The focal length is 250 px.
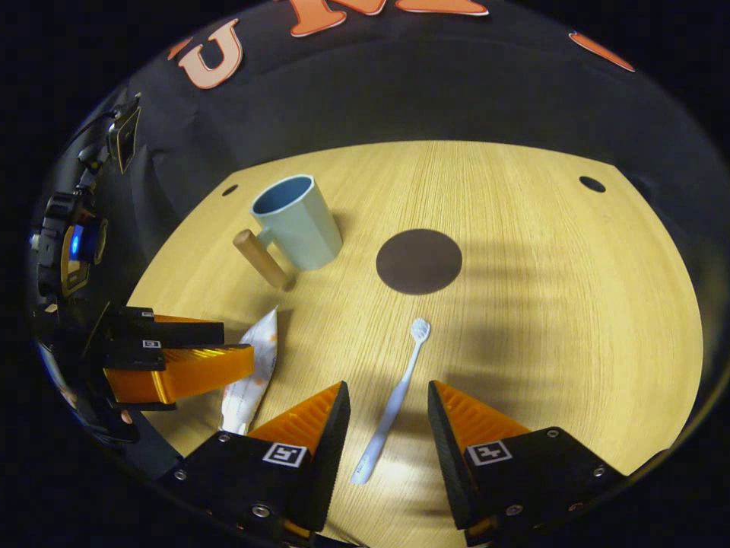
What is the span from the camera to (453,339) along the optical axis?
0.666 ft

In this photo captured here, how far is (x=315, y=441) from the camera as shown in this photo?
0.266 ft

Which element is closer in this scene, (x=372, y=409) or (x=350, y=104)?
(x=372, y=409)

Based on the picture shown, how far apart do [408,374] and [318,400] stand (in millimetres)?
97

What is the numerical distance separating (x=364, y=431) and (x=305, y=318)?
0.479 ft

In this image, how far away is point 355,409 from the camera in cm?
18.5

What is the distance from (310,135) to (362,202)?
0.326 metres

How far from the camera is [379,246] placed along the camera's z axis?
293mm

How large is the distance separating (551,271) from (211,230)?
0.608 metres

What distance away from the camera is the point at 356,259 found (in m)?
0.289

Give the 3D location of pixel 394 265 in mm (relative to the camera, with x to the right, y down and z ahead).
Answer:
(32, -11, 269)

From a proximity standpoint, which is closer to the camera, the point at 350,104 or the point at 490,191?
the point at 490,191

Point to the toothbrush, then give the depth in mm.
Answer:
[394,399], 179 mm

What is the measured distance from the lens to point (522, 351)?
0.176 m

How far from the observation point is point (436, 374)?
18.8 cm

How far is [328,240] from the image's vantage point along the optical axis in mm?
273

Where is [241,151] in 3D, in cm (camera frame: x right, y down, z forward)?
(-37.2, -41.0, 56.6)

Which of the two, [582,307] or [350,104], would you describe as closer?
[582,307]
